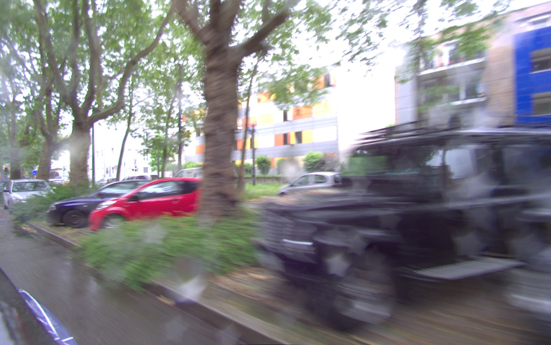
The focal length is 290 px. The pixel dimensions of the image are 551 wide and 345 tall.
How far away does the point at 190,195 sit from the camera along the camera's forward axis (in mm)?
7888

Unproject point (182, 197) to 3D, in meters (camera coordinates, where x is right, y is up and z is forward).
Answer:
(-2.41, -0.70, 7.81)

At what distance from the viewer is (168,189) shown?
25.7ft

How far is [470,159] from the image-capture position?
10.7ft

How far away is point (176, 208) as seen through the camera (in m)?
7.71

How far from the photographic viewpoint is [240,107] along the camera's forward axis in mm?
5849

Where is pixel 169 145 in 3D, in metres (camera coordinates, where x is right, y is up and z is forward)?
(-8.69, 2.18, 24.37)

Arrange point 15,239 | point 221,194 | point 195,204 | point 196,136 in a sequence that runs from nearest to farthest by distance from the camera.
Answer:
point 221,194 → point 195,204 → point 15,239 → point 196,136

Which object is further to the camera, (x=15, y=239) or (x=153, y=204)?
(x=15, y=239)

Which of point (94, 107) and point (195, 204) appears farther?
point (94, 107)

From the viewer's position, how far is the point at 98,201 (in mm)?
7296

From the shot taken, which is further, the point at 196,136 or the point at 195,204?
the point at 196,136

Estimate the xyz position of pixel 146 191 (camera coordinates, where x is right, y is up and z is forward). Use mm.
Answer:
(-3303, -508, 7584)

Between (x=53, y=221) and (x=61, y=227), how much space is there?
157 cm

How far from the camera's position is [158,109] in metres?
27.3

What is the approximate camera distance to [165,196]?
25.1ft

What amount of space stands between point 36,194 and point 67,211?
3351 mm

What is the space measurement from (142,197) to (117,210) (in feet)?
2.21

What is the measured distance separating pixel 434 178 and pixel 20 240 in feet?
52.7

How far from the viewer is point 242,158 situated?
39.3 metres

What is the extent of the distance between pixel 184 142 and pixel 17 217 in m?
15.3

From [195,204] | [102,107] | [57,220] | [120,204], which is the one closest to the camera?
[120,204]

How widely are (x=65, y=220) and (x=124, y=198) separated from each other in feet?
10.0
